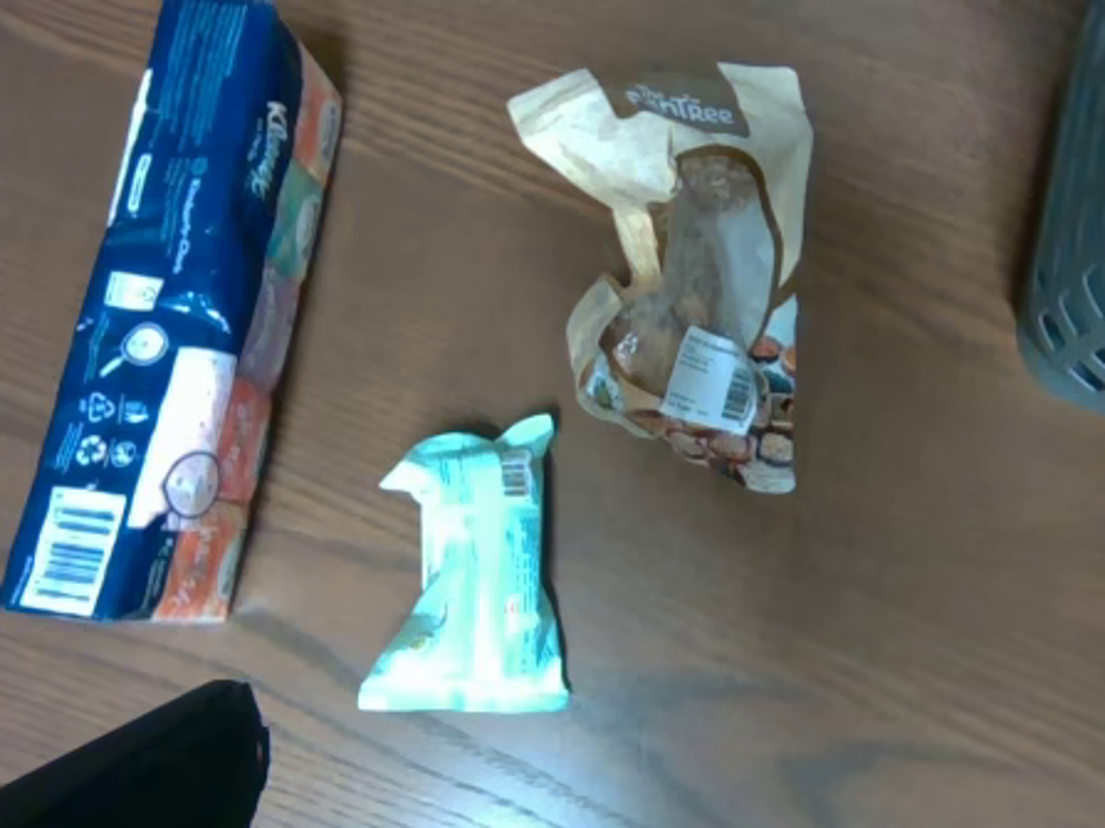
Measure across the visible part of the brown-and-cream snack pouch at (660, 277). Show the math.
Physical size ≈ 17.1 cm
Opposite edges: (660, 75), (660, 436)
Size in pixels = 436 − 75 = 361 px
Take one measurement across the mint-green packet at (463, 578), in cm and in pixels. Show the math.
Physical size ≈ 11.7 cm
Opposite edges: (463, 433), (463, 710)
Size in pixels = 710 − 433 = 277 px
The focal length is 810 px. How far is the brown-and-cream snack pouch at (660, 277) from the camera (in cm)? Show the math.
Distance = focal length × physical size ÷ size in pixels = 810 × 17.1 ÷ 361 = 38.4 cm
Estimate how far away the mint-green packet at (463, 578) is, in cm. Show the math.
Distance = focal length × physical size ÷ size in pixels = 810 × 11.7 ÷ 277 = 34.2 cm
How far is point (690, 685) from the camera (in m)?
0.363
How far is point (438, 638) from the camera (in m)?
0.328
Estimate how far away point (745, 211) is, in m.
0.390
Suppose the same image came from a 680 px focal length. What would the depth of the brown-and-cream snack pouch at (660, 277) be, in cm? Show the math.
Distance = focal length × physical size ÷ size in pixels = 680 × 17.1 ÷ 361 = 32.2 cm
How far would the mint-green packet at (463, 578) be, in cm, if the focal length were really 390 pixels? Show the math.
Distance = focal length × physical size ÷ size in pixels = 390 × 11.7 ÷ 277 = 16.5 cm
